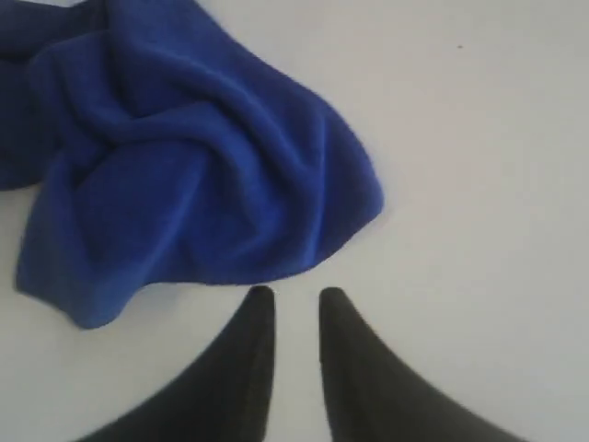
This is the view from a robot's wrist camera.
- Give me the depth of the point at (315, 300). [cm] Round it. Answer in JSON.
- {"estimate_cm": 25}
- towel visible? Answer in JSON.
- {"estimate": true}
- Would the point at (233, 397) be more than 4 cm from the camera in this shot? Answer in JSON.
- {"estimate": true}
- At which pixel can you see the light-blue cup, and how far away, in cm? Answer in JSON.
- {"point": null, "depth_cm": null}
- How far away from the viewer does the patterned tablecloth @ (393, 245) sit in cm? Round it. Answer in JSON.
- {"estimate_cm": null}
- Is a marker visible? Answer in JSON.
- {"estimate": false}
